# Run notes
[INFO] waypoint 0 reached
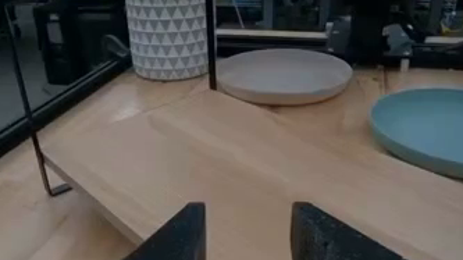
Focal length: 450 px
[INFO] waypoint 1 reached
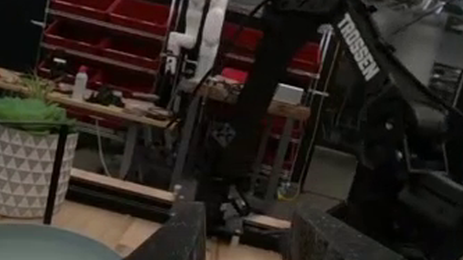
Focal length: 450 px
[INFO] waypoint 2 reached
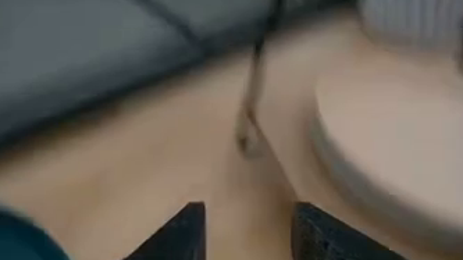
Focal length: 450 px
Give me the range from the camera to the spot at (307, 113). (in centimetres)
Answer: 37.8cm
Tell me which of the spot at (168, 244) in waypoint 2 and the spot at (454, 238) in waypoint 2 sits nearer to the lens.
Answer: the spot at (168, 244) in waypoint 2
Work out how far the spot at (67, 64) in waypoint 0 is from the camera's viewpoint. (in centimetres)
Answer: 308.3cm
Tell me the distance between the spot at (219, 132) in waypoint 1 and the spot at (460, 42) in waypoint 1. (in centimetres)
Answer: 467.3cm
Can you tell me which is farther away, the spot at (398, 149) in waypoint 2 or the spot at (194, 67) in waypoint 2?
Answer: the spot at (194, 67) in waypoint 2
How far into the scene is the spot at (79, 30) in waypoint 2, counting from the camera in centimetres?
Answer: 193.0cm
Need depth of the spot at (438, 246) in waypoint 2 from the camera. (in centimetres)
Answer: 28.9cm
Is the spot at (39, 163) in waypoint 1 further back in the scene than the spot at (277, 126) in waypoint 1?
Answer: no
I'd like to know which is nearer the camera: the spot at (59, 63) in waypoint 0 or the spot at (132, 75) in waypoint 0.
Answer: the spot at (132, 75) in waypoint 0
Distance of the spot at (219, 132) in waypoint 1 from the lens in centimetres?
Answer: 71.9cm
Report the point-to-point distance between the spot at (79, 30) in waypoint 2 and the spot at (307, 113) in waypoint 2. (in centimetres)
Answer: 176.0cm
